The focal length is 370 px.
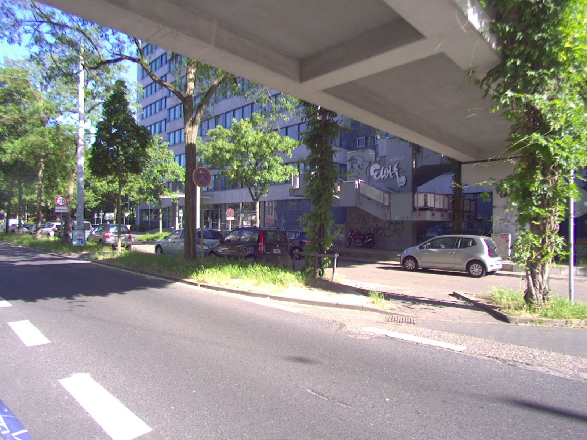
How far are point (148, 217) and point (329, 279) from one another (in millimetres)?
62335

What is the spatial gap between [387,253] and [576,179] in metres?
12.1

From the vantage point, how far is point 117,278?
35.0 ft

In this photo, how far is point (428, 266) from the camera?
557 inches

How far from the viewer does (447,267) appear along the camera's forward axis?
45.2ft

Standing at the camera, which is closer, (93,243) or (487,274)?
(487,274)

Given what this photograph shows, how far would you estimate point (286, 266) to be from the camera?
10.9 m

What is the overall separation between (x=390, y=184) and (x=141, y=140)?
44.6 ft

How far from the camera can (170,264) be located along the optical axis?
1147cm

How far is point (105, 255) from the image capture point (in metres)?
15.8

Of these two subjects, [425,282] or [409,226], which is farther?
[409,226]

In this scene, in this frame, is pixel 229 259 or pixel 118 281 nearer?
pixel 118 281

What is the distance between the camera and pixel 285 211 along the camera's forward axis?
38.6 metres

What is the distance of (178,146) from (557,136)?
174ft

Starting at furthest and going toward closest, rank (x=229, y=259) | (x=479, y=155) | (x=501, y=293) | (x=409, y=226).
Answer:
1. (x=409, y=226)
2. (x=479, y=155)
3. (x=229, y=259)
4. (x=501, y=293)

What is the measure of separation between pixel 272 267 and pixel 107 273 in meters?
5.60

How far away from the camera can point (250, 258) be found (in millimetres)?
12003

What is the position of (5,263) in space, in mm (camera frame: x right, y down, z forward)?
(-11266, 1670, 13936)

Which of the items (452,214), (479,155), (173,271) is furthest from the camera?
(452,214)

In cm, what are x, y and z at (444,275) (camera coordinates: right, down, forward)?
(564, 200, 1388)

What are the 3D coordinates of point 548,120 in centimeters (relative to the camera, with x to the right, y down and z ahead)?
(467, -177, 688)

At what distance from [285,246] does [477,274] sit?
6.78 m

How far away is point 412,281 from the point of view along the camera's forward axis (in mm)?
11795
